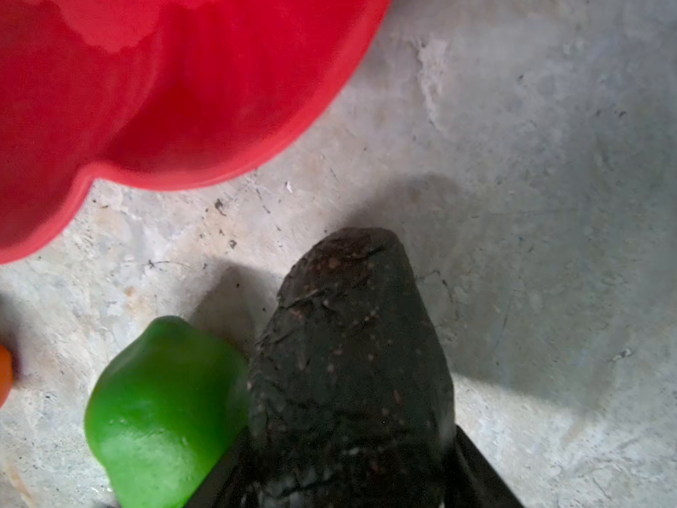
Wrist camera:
- How much distance lies between the spot at pixel x=376, y=330 and the spot at pixel x=182, y=474, point to point (millimetres)? A rough figure will do. Answer in JSON.
- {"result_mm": 72}
- How far is the spot at pixel x=607, y=250 from the spot at pixel x=332, y=348 (millimetres)? A rough figure will do. Answer in JSON.
- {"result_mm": 90}
- Is the spot at pixel x=22, y=480 in front of the spot at pixel x=182, y=474, as seen from the camera? Answer in JSON.
- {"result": false}
- How far does the spot at pixel x=332, y=348 lie from the point of view of this shot (millimetres)? A rough figure will do. Answer in JSON.
- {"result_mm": 71}
